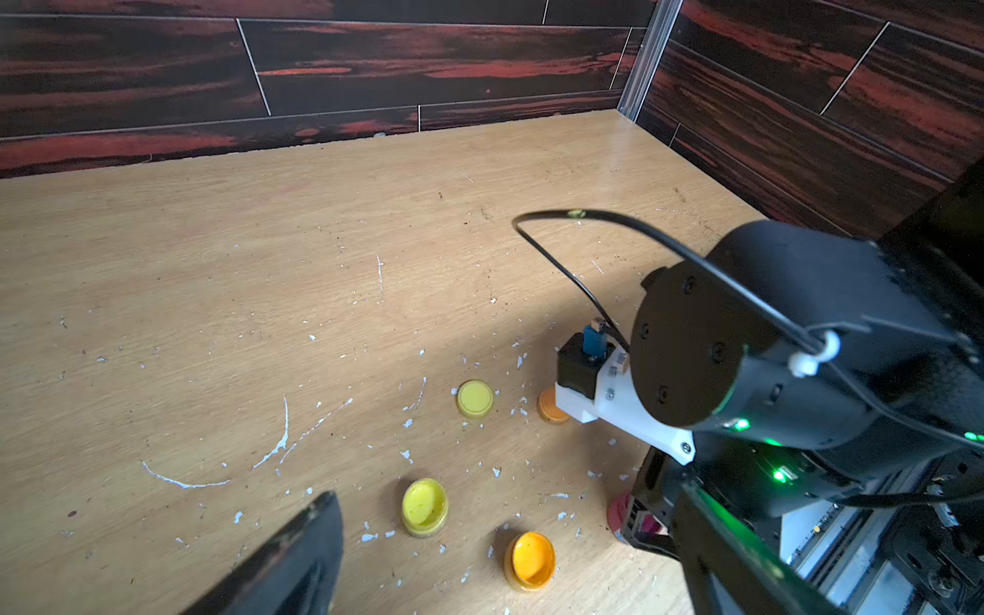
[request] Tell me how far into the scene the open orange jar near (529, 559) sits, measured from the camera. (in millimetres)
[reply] 237
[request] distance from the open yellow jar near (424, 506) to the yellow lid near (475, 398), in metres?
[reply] 0.09
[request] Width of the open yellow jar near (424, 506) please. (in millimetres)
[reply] 33
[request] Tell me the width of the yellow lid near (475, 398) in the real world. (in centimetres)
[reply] 4
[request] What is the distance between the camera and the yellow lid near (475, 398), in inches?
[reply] 12
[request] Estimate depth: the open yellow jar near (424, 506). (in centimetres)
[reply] 25
